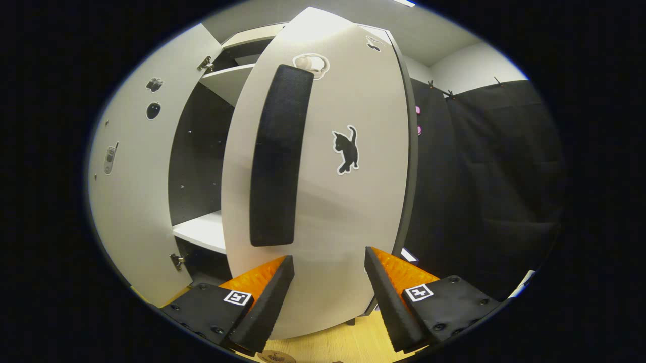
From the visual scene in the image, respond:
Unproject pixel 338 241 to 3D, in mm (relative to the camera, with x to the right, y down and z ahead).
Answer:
(17, 73, 174)

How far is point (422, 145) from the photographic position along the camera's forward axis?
0.782 m

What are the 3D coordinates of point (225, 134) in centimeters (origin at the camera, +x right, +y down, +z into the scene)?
(-35.2, -20.7, 47.1)

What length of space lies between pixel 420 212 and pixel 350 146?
0.842m

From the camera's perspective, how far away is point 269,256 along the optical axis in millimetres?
147

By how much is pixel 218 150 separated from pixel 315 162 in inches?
18.45

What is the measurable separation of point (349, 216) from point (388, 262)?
3.03 inches

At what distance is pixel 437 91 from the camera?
30.83 inches

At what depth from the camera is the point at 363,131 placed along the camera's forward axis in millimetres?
175

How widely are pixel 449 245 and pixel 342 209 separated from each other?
1064mm

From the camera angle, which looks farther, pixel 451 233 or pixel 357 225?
pixel 451 233

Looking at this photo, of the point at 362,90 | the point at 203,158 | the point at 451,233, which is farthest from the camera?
the point at 451,233

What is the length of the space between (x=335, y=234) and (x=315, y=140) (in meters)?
0.117

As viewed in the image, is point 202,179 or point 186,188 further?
point 202,179

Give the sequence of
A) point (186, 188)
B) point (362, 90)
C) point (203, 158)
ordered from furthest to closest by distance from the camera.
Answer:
point (203, 158) > point (186, 188) > point (362, 90)

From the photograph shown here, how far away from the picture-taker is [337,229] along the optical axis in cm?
17.3

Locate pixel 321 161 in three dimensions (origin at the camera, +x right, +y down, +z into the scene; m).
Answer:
(-0.002, -0.027, 0.161)

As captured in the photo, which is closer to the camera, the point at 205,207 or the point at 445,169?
the point at 205,207

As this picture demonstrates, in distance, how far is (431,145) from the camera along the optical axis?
2.572 feet

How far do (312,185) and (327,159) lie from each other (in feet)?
0.113

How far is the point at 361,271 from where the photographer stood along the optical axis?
0.189 meters

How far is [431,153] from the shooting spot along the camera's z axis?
784 mm

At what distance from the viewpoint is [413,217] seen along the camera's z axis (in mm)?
790
